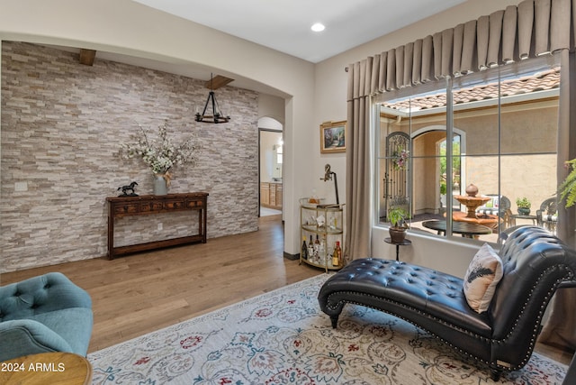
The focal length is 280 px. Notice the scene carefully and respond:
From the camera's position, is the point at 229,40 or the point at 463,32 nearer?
the point at 463,32

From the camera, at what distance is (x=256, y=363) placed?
1962 mm

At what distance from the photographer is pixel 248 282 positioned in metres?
3.41

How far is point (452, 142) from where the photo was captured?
3.02m

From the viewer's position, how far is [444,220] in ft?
10.2

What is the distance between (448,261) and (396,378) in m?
1.58

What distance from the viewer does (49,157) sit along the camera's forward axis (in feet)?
13.2

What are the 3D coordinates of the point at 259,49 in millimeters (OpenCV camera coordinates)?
(-380, -1919, 3754)

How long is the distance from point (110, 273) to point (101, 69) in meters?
3.08

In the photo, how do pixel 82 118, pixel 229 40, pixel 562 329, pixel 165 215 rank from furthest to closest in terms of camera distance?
pixel 165 215
pixel 82 118
pixel 229 40
pixel 562 329

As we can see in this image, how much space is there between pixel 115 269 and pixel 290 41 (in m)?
3.90

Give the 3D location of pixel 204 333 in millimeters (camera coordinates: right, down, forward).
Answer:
(-692, 1166, 2326)

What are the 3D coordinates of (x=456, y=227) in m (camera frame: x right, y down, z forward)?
(1.82, 0.38, 3.03)

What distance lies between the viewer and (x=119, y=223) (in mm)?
4605

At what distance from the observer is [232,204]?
596 centimetres

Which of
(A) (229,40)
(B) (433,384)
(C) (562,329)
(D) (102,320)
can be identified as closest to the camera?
(B) (433,384)

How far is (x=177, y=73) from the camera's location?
197 inches

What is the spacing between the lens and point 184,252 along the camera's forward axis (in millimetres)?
4668

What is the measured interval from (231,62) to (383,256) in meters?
3.09

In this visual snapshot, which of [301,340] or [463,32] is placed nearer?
[301,340]

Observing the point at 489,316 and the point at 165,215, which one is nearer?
the point at 489,316

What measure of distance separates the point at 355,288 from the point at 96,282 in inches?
124

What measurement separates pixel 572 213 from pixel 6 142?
20.3 ft
